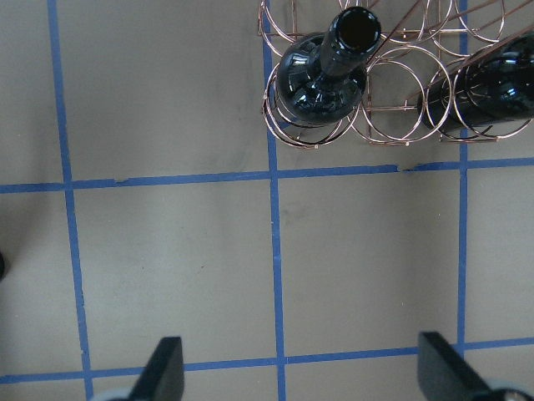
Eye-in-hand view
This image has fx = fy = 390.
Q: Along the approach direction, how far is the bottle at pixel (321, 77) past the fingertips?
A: 12.5 cm
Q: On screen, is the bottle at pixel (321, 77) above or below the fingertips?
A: above
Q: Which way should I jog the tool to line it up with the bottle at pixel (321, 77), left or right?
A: right
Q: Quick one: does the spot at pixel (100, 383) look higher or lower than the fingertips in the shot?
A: lower
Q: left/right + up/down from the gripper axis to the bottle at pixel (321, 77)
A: 2.5 cm to the right, 13.4 cm up
